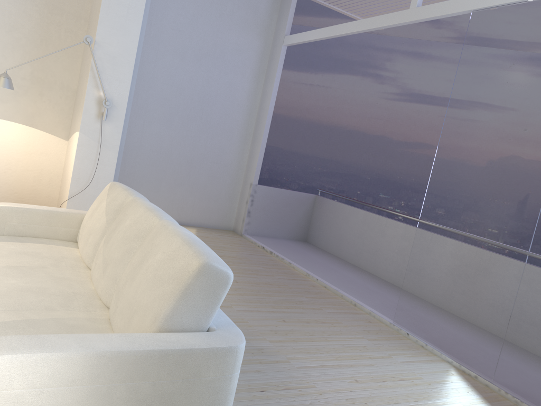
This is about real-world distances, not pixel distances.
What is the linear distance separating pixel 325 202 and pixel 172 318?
18.1 feet

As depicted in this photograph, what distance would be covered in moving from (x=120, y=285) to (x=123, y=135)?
313cm

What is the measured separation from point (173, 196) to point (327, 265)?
2330 mm

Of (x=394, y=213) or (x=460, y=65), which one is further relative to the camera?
(x=394, y=213)

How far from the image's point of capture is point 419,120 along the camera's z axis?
358 inches

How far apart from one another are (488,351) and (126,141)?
4749 millimetres

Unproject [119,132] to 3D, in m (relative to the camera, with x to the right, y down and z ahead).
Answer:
(-1.35, -0.63, 4.18)

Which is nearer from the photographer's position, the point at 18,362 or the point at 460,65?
the point at 18,362

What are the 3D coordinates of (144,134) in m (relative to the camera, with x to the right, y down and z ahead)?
(-1.65, -0.91, 6.15)

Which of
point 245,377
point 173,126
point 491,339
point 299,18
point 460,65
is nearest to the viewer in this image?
point 245,377

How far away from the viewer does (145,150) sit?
620 centimetres

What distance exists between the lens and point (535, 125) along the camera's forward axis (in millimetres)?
3254

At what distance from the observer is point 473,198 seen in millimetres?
3602

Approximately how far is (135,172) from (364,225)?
10.2ft

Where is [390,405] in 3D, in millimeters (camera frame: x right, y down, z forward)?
(691, 1161, 2692)

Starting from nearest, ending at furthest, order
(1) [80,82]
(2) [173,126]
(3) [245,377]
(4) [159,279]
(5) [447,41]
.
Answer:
(4) [159,279], (3) [245,377], (1) [80,82], (2) [173,126], (5) [447,41]

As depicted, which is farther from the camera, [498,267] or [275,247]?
[275,247]

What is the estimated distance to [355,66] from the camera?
950cm

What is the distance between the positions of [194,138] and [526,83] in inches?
168

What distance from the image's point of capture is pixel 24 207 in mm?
3086

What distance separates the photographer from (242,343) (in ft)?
5.58

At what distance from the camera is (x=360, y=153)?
9.52 meters

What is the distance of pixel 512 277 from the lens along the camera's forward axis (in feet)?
10.7
